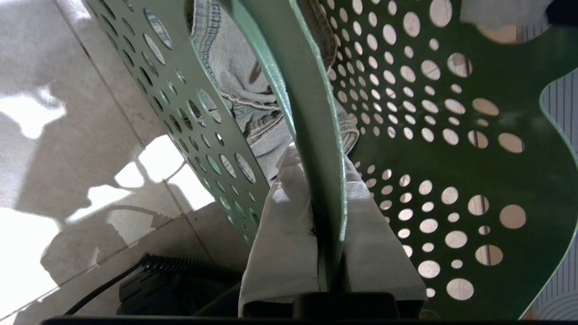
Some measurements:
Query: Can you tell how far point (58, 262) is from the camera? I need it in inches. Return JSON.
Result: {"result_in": 14.8}
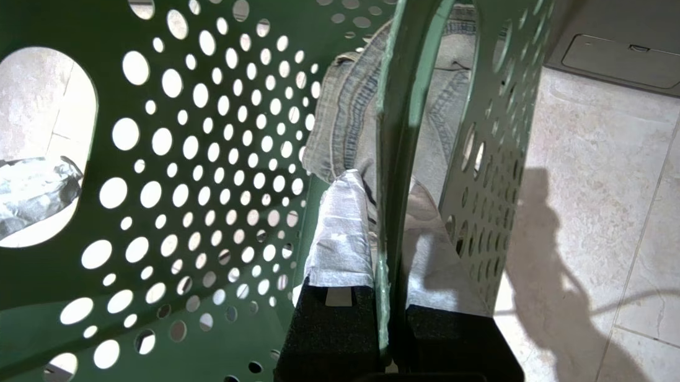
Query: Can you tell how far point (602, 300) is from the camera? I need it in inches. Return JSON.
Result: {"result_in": 25.8}
